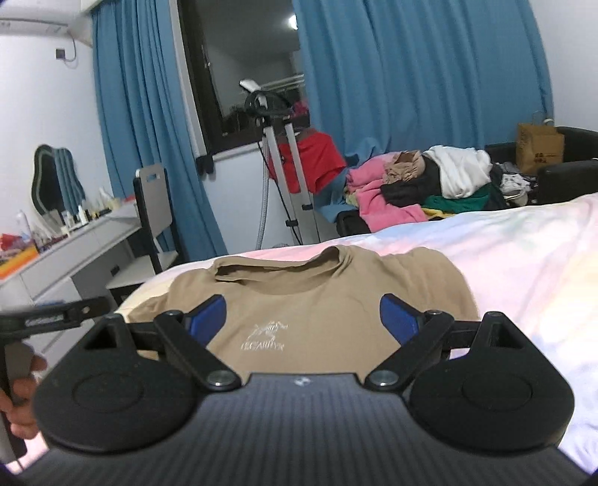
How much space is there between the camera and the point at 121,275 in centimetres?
135.0

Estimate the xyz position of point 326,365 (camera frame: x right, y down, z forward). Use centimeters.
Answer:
(2.5, 14.6, 27.8)

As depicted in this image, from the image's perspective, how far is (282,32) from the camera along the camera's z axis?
4.681 ft

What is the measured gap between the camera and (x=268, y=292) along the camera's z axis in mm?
447

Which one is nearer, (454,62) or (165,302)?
(165,302)

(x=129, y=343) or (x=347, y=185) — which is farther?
(x=347, y=185)

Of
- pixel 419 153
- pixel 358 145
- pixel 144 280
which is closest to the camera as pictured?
pixel 419 153

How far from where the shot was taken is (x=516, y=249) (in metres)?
0.372

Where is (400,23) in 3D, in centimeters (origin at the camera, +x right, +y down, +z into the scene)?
(54.4, -117.2, 115.9)

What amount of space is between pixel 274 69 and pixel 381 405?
6.024ft

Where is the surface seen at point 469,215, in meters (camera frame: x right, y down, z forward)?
(0.369, -0.038, 0.539)

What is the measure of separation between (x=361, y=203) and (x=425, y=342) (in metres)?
1.182

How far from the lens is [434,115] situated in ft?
4.459

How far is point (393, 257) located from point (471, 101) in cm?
146.5

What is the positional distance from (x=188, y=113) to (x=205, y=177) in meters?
0.443

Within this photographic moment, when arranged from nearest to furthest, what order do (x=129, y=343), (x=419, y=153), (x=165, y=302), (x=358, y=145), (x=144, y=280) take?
(x=129, y=343), (x=165, y=302), (x=419, y=153), (x=144, y=280), (x=358, y=145)

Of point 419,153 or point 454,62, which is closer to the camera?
point 419,153

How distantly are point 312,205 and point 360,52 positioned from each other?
89.5 centimetres

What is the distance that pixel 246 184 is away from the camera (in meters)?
1.664

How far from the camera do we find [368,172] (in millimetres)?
1285

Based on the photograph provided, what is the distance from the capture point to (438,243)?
45.2 cm

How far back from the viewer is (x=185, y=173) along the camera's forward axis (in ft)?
5.128

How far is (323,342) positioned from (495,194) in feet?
3.356
